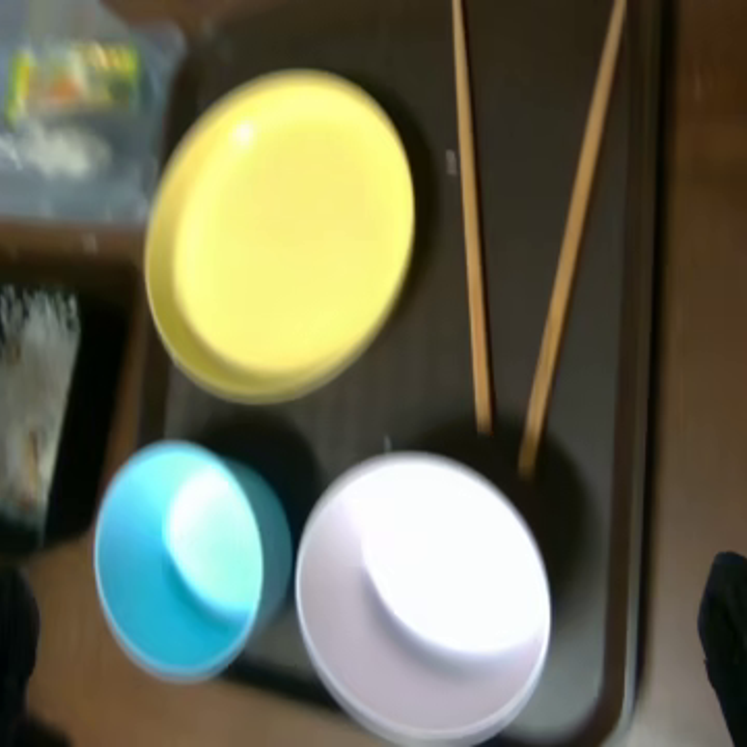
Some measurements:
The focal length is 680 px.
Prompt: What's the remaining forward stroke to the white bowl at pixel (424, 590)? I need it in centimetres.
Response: 18.6 cm

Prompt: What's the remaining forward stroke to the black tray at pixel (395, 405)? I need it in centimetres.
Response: 24.4 cm

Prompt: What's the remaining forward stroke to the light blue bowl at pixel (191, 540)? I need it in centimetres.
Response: 25.0 cm

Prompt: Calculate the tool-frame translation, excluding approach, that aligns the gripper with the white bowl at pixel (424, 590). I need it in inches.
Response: 1.3 in to the right, 6.5 in down

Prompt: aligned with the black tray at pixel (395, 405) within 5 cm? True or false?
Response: False

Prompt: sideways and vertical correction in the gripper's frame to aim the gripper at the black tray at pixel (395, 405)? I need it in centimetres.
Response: 2.0 cm to the right, 9.3 cm down

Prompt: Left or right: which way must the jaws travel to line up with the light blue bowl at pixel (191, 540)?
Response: Left

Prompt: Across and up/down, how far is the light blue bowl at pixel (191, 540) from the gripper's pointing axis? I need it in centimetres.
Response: 9.9 cm to the left, 18.7 cm down

